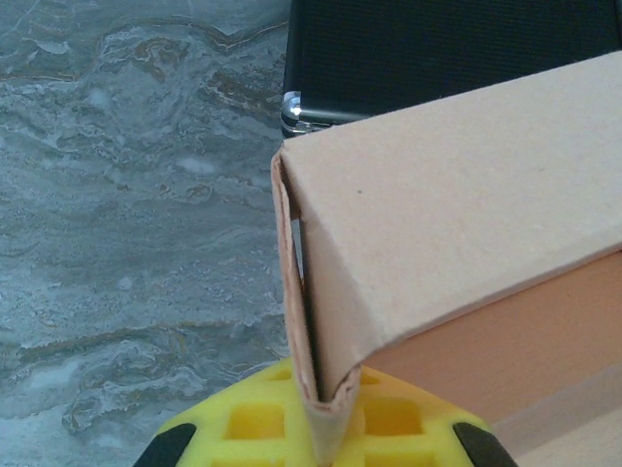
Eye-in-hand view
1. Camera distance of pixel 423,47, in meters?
Roughly 0.316 meters from the viewpoint.
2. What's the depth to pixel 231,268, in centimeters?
Pixel 231,268 sits about 32.3 centimeters away.
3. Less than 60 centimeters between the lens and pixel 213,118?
Yes.
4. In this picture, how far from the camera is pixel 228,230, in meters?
Roughly 0.331 meters.
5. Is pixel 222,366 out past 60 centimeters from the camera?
No.
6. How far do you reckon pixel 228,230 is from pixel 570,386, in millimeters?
It's about 257 millimeters.
